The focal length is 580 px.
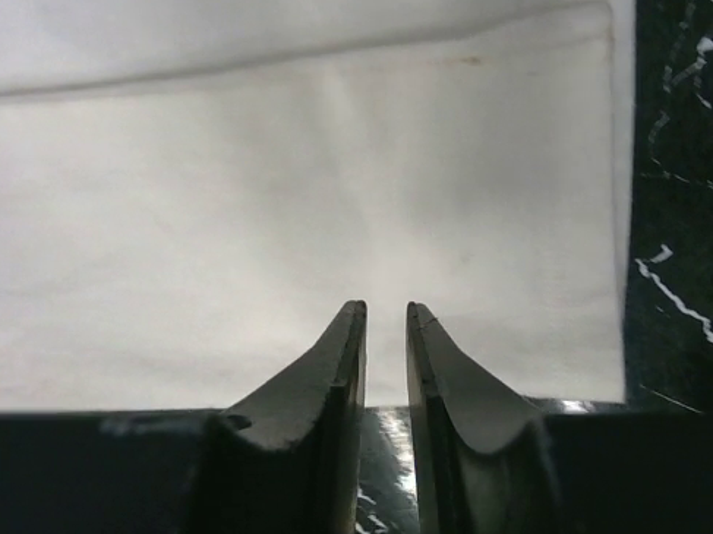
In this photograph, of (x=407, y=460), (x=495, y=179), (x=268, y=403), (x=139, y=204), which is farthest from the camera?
(x=407, y=460)

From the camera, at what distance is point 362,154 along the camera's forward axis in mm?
173

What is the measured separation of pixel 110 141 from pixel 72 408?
4.94 inches

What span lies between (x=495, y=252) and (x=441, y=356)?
84 millimetres

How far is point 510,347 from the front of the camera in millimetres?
200

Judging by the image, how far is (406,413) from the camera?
223 millimetres

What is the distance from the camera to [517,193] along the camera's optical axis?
17.2 cm

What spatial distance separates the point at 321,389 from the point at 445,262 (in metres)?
0.104

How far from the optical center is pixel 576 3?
14.3cm

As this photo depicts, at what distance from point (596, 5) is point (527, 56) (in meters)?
0.021

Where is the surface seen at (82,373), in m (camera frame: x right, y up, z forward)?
(-0.110, -0.043, 0.237)

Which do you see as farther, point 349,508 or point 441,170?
point 441,170

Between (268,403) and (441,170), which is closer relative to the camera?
(268,403)

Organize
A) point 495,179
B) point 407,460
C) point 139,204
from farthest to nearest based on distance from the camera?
point 407,460, point 139,204, point 495,179

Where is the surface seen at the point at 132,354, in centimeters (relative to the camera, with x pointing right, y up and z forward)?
(-8.6, -3.4, 22.8)

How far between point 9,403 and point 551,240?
0.760ft

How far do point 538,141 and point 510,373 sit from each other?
87 millimetres

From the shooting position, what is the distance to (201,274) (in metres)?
0.204

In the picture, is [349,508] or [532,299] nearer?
[349,508]

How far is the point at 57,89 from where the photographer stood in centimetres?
17.8

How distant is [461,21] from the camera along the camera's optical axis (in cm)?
15.0

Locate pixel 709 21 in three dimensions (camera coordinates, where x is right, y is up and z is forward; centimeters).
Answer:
(9.2, 6.4, 14.0)

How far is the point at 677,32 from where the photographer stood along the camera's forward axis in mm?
142
